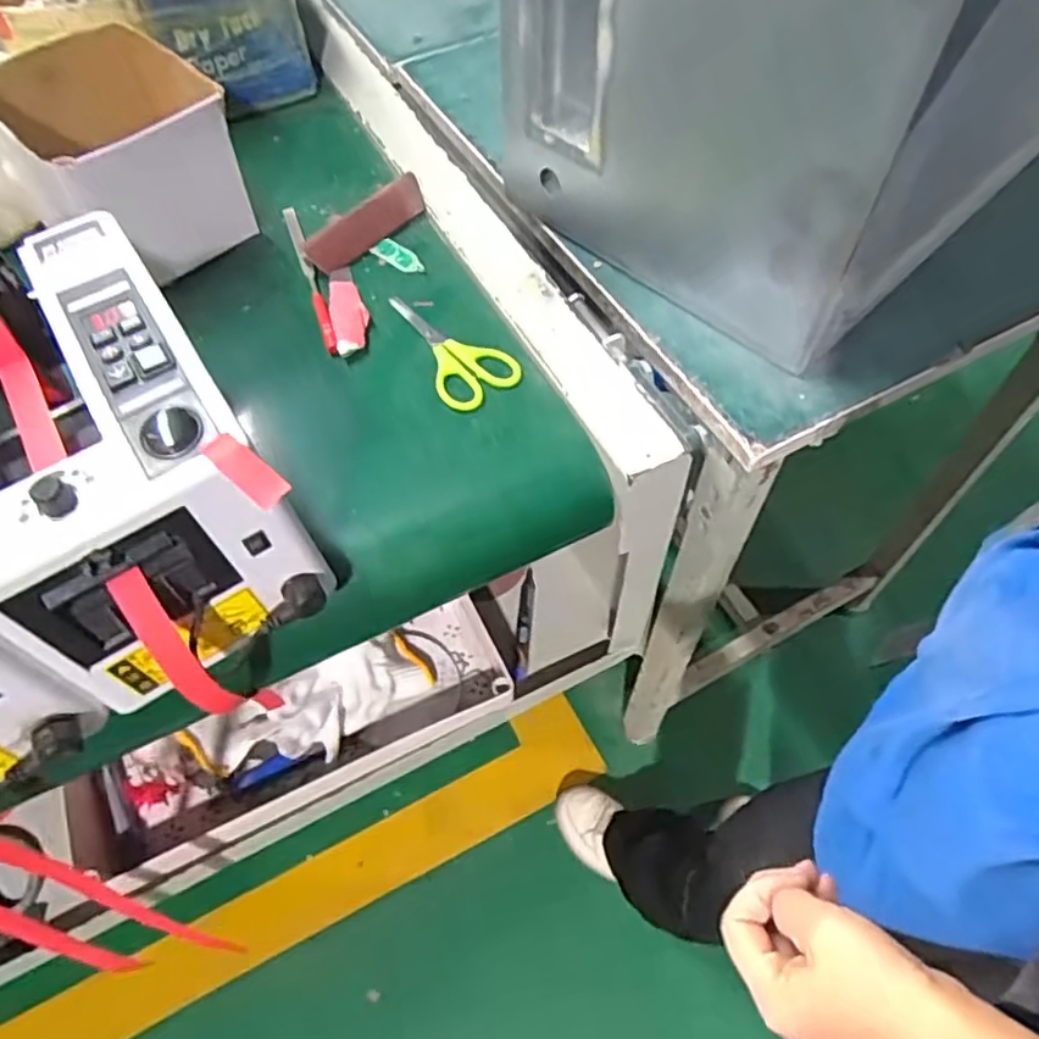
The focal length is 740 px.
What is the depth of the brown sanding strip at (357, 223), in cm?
60.9
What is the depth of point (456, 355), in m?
0.54
